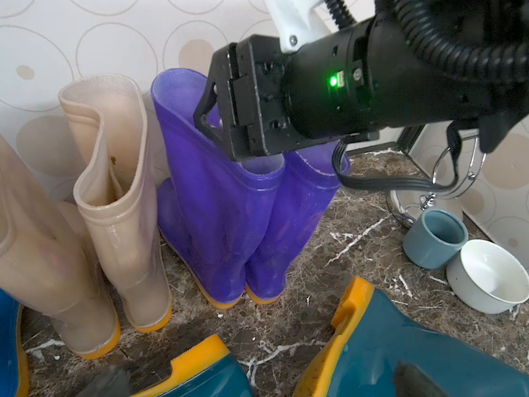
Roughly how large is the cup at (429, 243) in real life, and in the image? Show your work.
True size ≈ 10.1 cm
Opposite edges: (414, 263), (453, 215)
Size in the image = √((453 - 414)² + (263 - 215)²) = 62 px
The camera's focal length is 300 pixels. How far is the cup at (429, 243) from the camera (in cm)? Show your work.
Distance from the camera = focal length · true size / size in the image = 300 · 10.1 / 62 = 48.9 cm
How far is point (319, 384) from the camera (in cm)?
30.0
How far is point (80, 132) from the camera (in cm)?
26.1
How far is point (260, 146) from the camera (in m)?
0.175
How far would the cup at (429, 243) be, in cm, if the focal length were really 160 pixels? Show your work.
Distance from the camera = focal length · true size / size in the image = 160 · 10.1 / 62 = 26.1 cm
